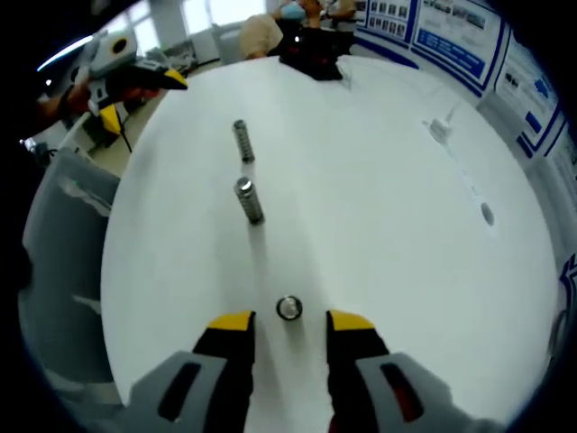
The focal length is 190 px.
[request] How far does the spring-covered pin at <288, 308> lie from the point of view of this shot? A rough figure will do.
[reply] 0.10 m
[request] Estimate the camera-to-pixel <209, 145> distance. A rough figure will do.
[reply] 0.24 m
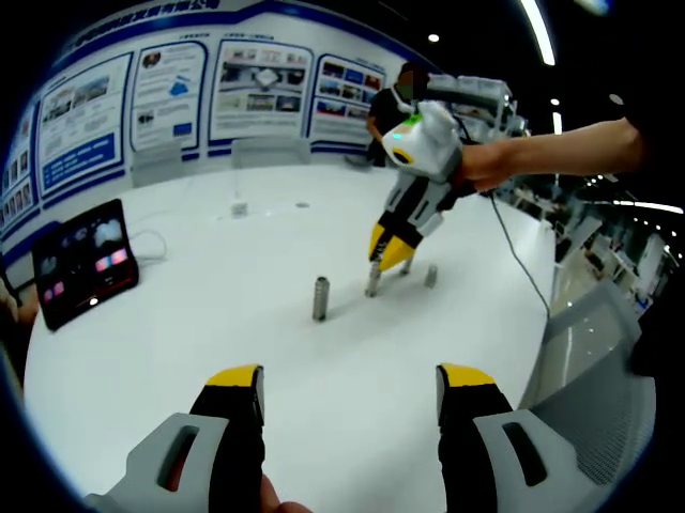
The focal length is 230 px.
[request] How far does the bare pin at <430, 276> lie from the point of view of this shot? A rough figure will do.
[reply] 0.35 m
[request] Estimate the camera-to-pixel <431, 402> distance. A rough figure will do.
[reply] 0.18 m
